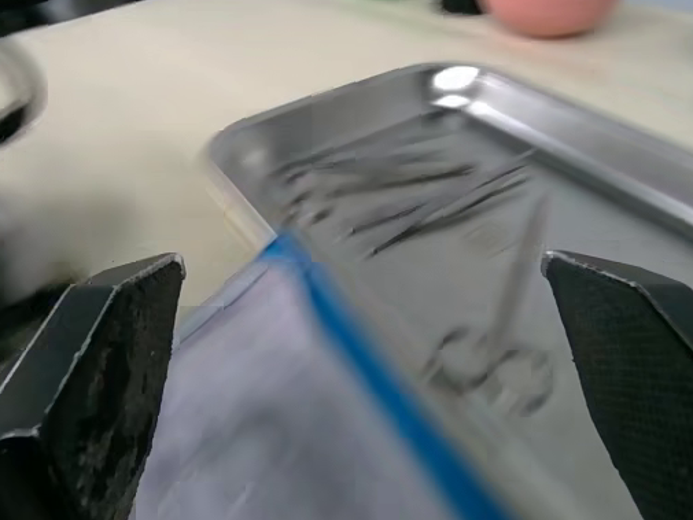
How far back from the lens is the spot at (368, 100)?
About 0.357 metres
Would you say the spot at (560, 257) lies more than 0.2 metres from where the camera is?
No
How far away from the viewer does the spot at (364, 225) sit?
About 0.275 metres
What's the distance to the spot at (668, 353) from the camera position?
About 0.070 metres
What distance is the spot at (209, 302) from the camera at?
About 0.230 metres
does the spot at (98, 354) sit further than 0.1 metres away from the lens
No
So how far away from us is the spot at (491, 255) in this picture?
About 0.259 metres
